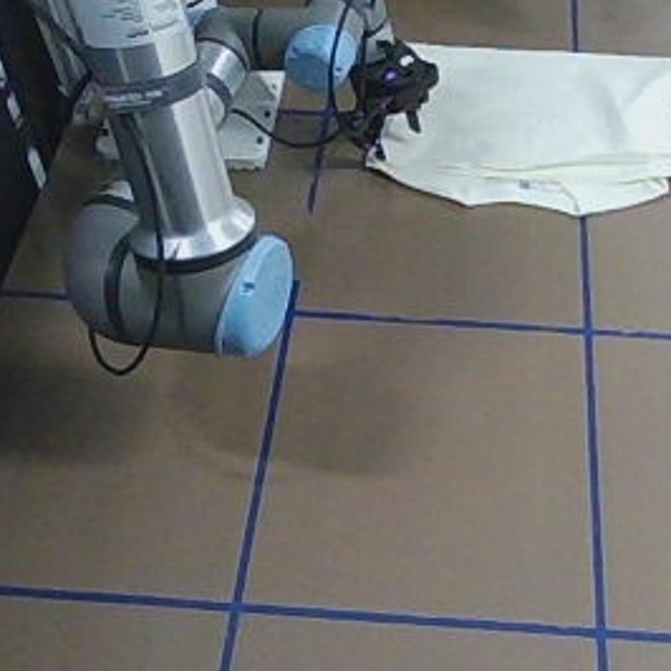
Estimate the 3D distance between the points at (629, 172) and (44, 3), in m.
0.874
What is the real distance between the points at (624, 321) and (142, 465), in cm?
64.5
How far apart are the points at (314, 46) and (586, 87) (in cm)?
59.1
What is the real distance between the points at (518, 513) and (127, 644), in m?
0.454
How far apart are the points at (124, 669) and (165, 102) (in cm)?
59.6
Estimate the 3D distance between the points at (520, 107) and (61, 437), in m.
0.841
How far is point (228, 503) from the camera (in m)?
1.091
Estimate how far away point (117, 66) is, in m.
0.721
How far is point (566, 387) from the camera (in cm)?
118.4
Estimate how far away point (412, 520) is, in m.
1.078
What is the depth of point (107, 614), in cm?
101.3
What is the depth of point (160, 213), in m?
0.800
